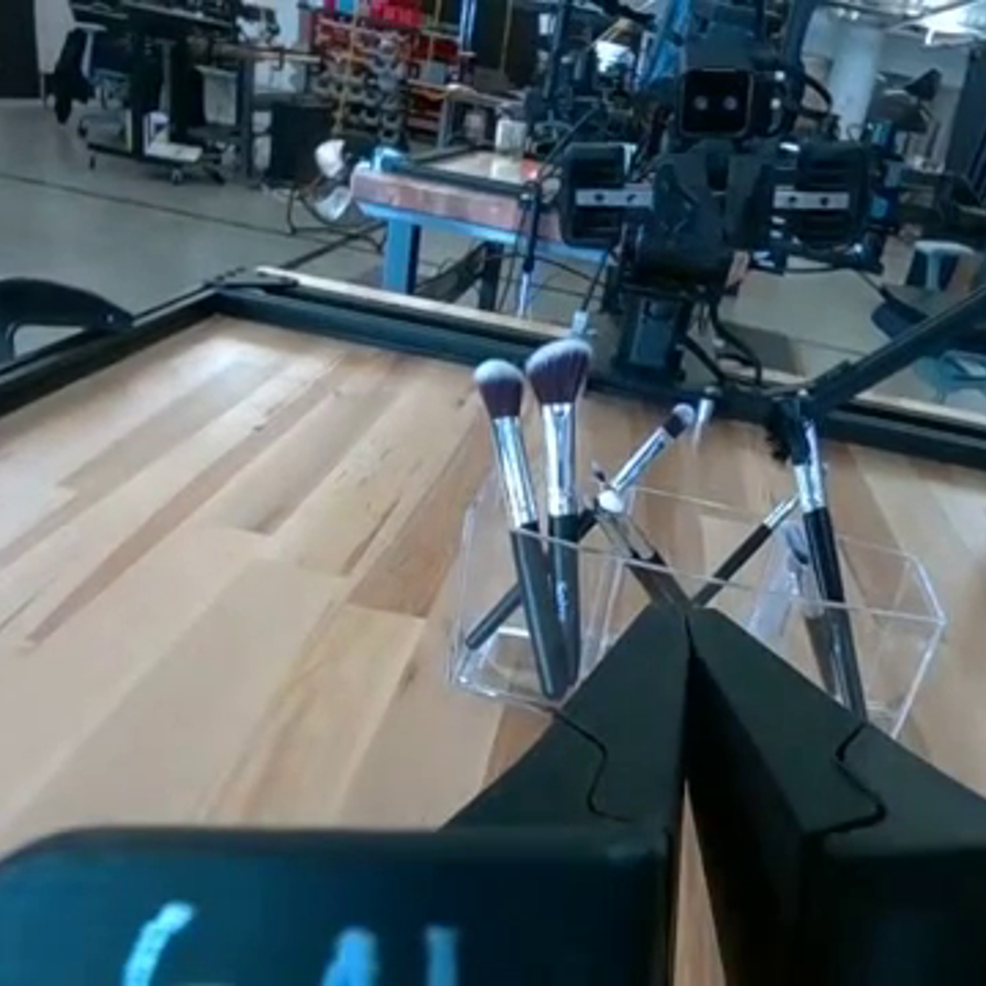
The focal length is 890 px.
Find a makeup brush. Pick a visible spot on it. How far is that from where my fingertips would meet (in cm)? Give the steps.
Where the fingertips would meet: pixel (696, 658), depth ≈ 11.0 cm
Makeup brush: pixel (494, 373), depth ≈ 36.3 cm
Ahead = object depth - fingertip depth = 36.3 - 11.0 = 25.3 cm
Right of the fingertips ≈ -5.9 cm
Down from the fingertips ≈ -7.2 cm
Distance = √(ahead² + right² + down²) = √(25.3² + (-5.9)² + (-7.2)²) = 27.0 cm
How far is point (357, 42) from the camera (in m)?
3.814
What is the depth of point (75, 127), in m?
4.602
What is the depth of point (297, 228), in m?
4.019
